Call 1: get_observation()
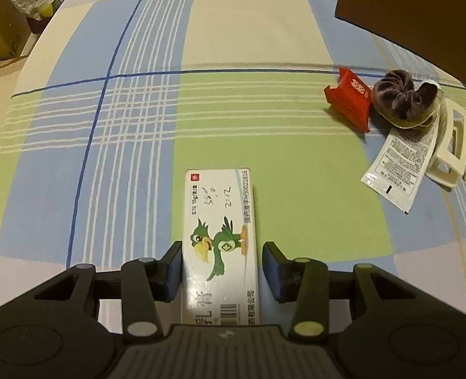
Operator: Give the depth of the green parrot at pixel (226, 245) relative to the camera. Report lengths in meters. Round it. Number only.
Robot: 0.14
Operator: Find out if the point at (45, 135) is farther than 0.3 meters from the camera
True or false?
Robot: false
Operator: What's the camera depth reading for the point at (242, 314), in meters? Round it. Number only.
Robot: 0.13
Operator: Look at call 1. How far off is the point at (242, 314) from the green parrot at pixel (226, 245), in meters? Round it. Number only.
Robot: 0.04
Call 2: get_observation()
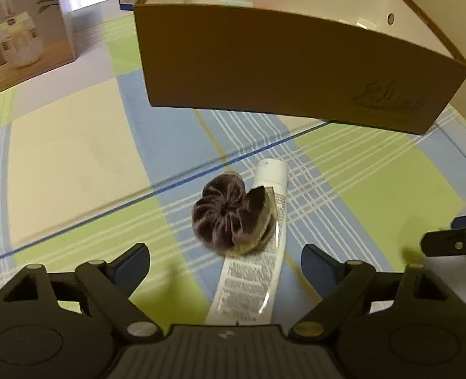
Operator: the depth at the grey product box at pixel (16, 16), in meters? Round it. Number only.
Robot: 0.22
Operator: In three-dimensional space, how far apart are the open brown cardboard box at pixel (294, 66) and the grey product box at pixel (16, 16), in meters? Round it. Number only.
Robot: 0.33
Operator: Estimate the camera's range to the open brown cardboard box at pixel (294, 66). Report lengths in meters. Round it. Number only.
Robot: 0.23
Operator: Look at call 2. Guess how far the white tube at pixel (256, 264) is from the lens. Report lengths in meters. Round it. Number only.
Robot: 0.20
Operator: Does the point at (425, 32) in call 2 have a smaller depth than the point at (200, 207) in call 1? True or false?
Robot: false
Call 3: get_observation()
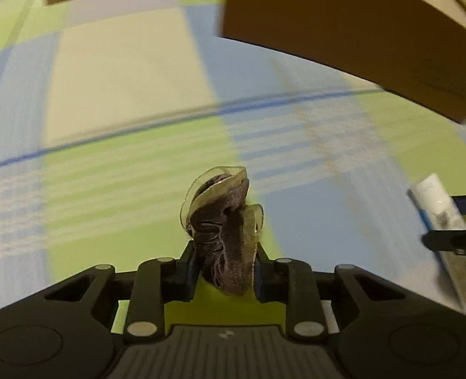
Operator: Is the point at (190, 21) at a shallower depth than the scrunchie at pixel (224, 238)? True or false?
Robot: false
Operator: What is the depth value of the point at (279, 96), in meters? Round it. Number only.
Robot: 0.24
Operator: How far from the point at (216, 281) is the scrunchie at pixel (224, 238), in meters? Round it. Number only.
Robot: 0.02
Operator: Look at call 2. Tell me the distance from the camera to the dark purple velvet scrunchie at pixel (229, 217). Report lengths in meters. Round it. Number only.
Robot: 0.18
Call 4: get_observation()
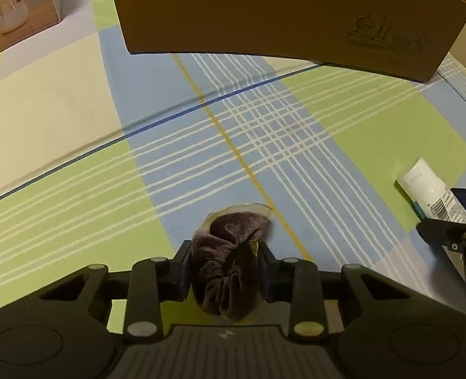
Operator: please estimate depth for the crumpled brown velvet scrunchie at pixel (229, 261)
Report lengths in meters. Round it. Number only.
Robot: 0.13
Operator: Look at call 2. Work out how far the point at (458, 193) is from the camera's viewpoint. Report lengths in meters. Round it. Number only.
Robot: 0.26
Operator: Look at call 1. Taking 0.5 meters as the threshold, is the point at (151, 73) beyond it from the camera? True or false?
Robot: false
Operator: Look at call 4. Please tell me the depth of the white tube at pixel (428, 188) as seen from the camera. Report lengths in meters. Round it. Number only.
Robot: 0.17
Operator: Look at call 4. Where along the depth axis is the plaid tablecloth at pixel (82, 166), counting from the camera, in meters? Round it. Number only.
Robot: 0.20
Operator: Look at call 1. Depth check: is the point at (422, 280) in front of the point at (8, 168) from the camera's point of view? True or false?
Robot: true
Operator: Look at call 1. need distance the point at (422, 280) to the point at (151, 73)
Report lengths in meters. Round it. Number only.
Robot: 0.28
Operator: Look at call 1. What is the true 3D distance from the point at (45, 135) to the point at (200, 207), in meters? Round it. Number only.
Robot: 0.17
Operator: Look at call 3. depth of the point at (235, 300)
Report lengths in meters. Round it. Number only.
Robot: 0.16
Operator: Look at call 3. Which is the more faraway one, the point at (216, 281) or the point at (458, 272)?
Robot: point at (458, 272)
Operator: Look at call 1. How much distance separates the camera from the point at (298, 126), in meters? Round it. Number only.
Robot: 0.21
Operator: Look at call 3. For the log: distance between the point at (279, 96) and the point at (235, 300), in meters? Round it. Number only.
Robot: 0.17
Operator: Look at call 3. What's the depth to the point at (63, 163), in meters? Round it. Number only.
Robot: 0.18
